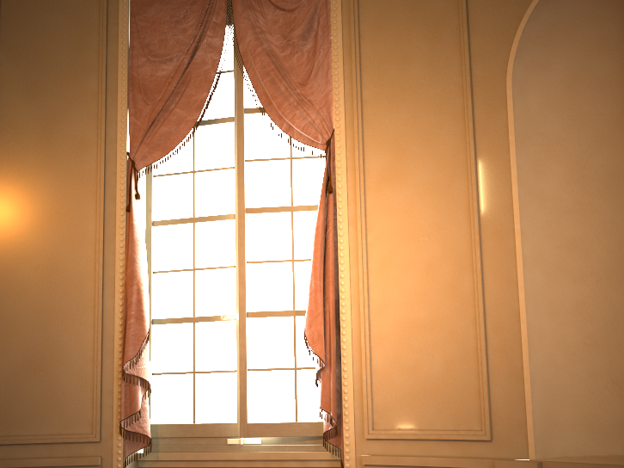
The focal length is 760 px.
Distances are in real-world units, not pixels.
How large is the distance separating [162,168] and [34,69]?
96 centimetres

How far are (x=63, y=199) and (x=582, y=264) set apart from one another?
2991 mm

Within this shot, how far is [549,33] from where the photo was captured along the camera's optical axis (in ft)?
12.5

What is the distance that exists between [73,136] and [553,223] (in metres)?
2.87

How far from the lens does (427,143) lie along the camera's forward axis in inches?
158

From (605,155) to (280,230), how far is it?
1.84 m

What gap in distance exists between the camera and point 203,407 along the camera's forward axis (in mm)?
4521

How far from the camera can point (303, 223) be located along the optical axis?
452 centimetres

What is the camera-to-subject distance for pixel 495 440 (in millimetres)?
3524

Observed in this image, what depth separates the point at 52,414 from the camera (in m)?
4.37

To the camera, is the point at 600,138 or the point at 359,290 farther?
the point at 359,290

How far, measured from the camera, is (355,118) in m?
4.27

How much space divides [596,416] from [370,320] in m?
1.21

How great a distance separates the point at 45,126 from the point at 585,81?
10.2 feet

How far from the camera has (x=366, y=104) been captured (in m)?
4.27

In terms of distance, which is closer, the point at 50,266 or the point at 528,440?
the point at 528,440

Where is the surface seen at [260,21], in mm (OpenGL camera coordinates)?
(-308, 1274, -4695)

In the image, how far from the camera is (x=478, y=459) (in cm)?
352

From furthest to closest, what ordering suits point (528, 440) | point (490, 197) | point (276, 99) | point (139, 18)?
1. point (139, 18)
2. point (276, 99)
3. point (490, 197)
4. point (528, 440)

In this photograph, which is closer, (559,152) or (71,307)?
(559,152)

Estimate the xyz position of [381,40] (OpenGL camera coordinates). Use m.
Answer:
(0.38, 1.06, -4.29)

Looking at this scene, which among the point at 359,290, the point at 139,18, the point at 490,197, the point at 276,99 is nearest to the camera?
the point at 490,197

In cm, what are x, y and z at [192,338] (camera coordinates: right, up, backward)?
(-73, -64, -462)
